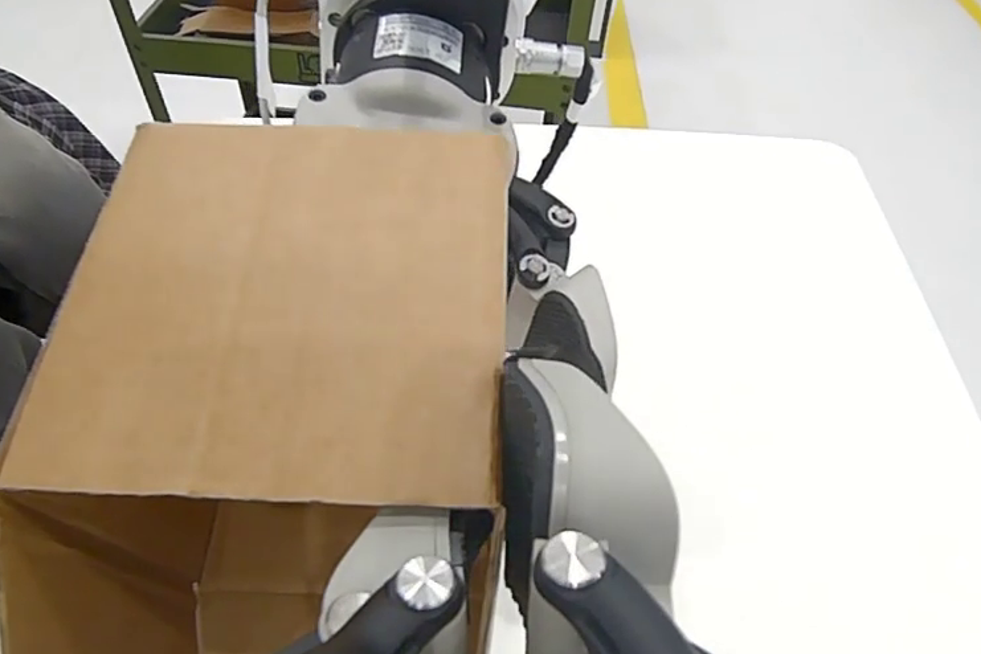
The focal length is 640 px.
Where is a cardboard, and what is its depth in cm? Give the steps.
Pixel: (272, 356)
Edges: (13, 423), (496, 437)
Size in pixels = sqrt((496 - 13)**2 + (437 - 423)**2) = 483 px
Real size ~ 7.7 cm
Distance = focal length * real size / size in pixels = 640 * 7.7 / 483 = 10.2 cm
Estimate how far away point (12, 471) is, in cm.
9.8
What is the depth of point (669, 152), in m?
0.557
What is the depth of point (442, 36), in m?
0.217
